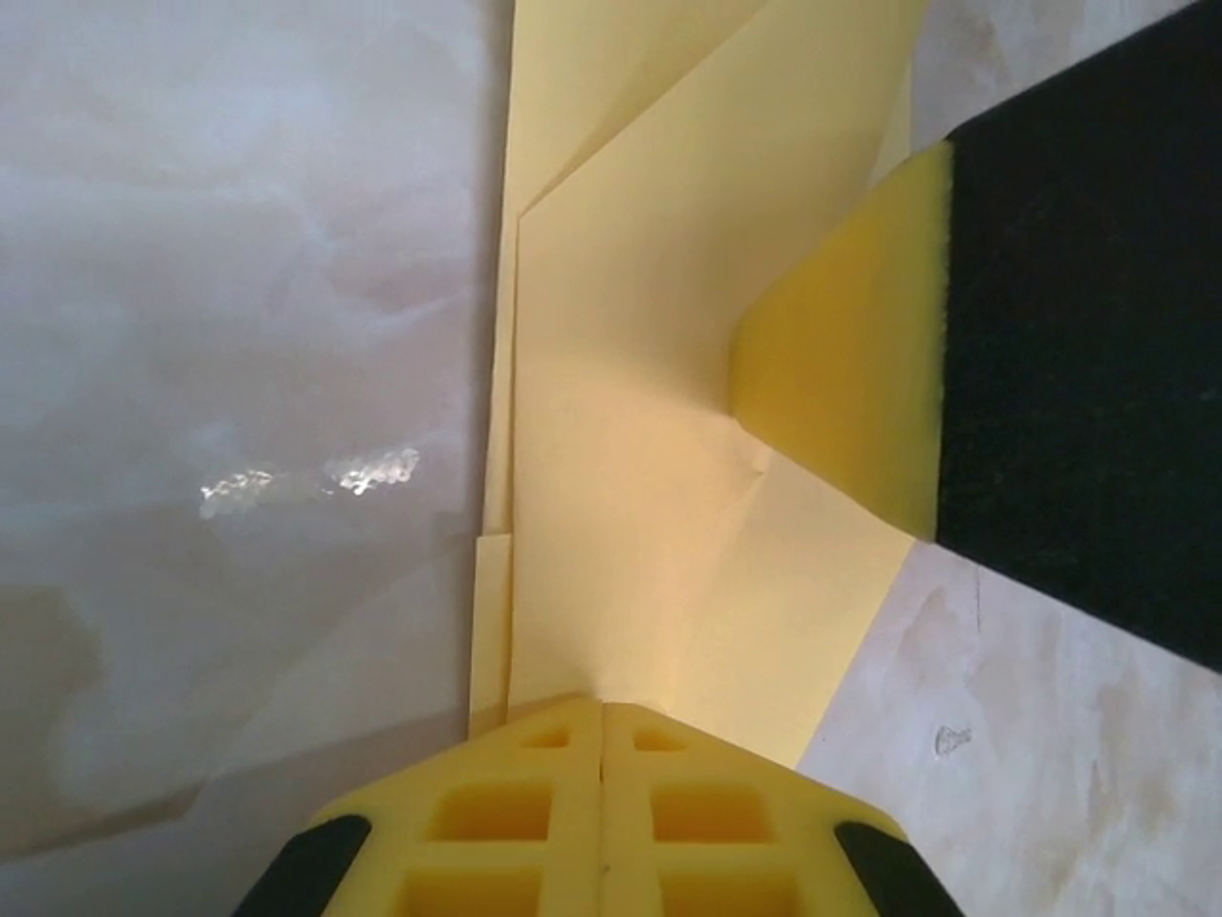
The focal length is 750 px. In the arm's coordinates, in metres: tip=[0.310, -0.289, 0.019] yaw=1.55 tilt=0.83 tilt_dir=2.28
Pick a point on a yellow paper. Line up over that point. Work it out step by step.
Yellow paper: pixel (694, 574)
Spot straight below the gripper: (581, 730)
Offset right in the picture ~ 0.018 m
Offset up in the picture ~ 0.020 m
Picture right, in the arm's axes = (cos(yaw), sin(yaw)) = (cos(1.55), sin(1.55)) = (0.021, 1.000)
Picture up, in the arm's axes = (-sin(yaw), cos(yaw)) = (-1.000, 0.021)
Move = offset right * picture right + offset up * picture up = 0.018 * (0.021, 1.000) + 0.020 * (-1.000, 0.021) = (-0.020, 0.018) m
New position = tip + move = (0.310, -0.289) + (-0.020, 0.018) = (0.290, -0.271) m
Length of the move = sqrt((-0.020)**2 + 0.018**2) = 0.027 m
Already lined up (within 0.02 m)? 0.027 >= 0.02, so no
